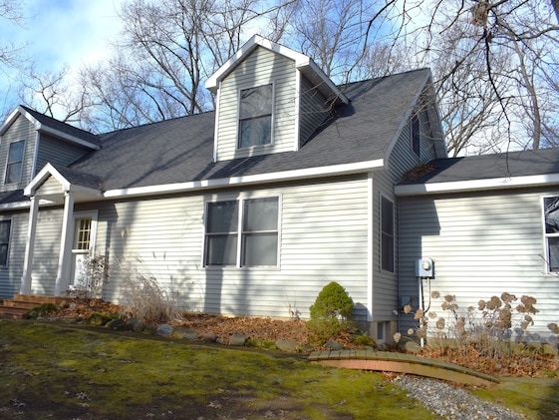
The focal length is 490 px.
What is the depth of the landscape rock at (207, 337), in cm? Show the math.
Opposite edges: (198, 337), (217, 337)
Actual size ≈ 30.3 cm
Apparent size = 217 − 198 = 19 px
Depth = focal length × actual size ÷ apparent size = 490 × 30.3 ÷ 19 = 781.4 cm
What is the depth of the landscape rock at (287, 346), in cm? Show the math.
Opposite edges: (275, 343), (299, 346)
Actual size ≈ 37.8 cm
Apparent size = √((299 − 275)² + (346 − 343)²) = 24 px
Depth = focal length × actual size ÷ apparent size = 490 × 37.8 ÷ 24 = 771.8 cm
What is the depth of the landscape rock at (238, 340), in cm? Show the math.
Opposite edges: (228, 339), (247, 340)
Actual size ≈ 30.2 cm
Apparent size = √((247 − 228)² + (340 − 339)²) = 19 px
Depth = focal length × actual size ÷ apparent size = 490 × 30.2 ÷ 19 = 778.8 cm
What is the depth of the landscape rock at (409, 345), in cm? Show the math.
Opposite edges: (399, 344), (421, 348)
Actual size ≈ 41.4 cm
Apparent size = √((421 − 399)² + (348 − 344)²) = 22 px
Depth = focal length × actual size ÷ apparent size = 490 × 41.4 ÷ 22 = 922.1 cm
